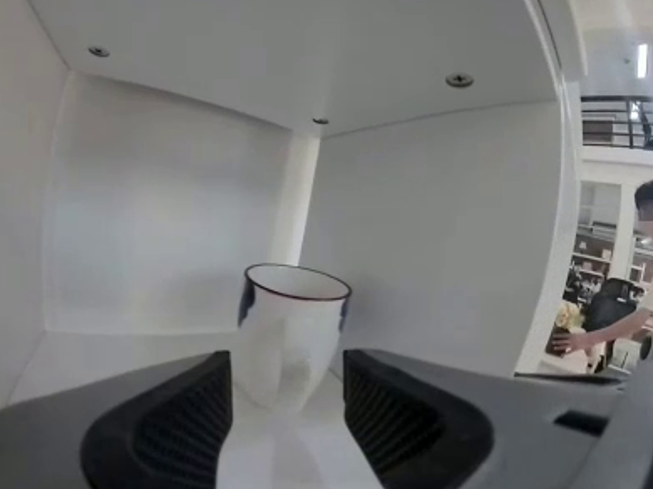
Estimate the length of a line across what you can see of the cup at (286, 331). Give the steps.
Physical span ≈ 10.9 cm
Edges: (270, 407), (301, 268)
Span in the image = sqrt((301 - 270)^2 + (407 - 268)^2) = 142 px
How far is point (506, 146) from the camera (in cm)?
11.5
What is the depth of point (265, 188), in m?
0.27
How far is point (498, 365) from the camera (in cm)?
10.7
